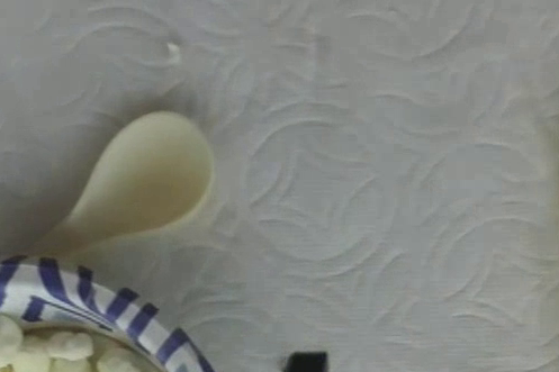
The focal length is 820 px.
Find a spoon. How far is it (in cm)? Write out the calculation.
Pixel: (151, 175)
Edges: (92, 172), (166, 226)
Size in the image = √((166 - 92)² + (226 - 172)²) = 92 px
True size ≈ 3.0 cm
Depth = focal length · true size / size in the image = 820 · 3.0 / 92 = 26.7 cm
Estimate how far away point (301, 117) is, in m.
0.278
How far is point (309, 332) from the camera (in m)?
0.282
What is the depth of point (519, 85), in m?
0.271
